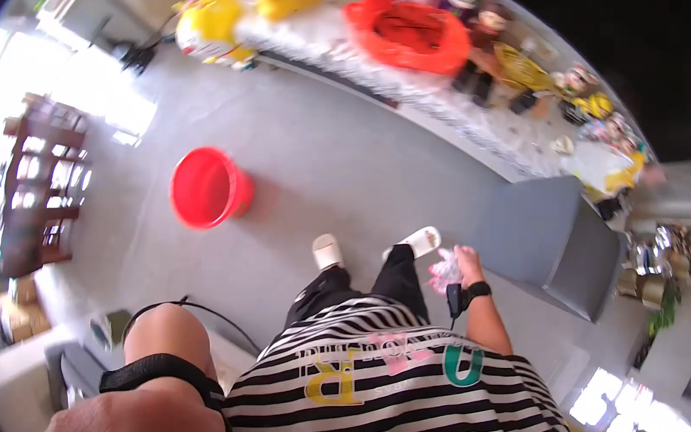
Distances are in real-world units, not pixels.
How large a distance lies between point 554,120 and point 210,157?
4.543ft

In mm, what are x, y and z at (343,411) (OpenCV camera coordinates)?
(-3, 144, 157)

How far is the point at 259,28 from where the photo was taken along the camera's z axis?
0.788m

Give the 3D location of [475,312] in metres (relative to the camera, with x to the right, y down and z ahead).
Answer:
(0.239, 0.176, 0.424)

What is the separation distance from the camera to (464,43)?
613mm

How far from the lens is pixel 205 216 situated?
88.5cm

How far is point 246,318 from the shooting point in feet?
3.803

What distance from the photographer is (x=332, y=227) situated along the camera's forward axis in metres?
1.199

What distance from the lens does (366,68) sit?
76.2 centimetres

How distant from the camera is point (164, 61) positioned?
1201mm

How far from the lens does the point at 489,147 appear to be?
0.865 metres

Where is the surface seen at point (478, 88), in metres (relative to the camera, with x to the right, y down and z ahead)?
(0.459, -0.447, 0.762)

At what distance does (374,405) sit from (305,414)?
0.052 m

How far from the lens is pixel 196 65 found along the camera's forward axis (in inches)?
46.68

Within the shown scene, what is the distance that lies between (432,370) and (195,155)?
104.9 cm

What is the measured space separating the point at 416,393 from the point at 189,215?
977mm

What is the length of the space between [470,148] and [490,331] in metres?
0.807

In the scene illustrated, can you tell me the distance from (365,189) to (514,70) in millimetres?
823
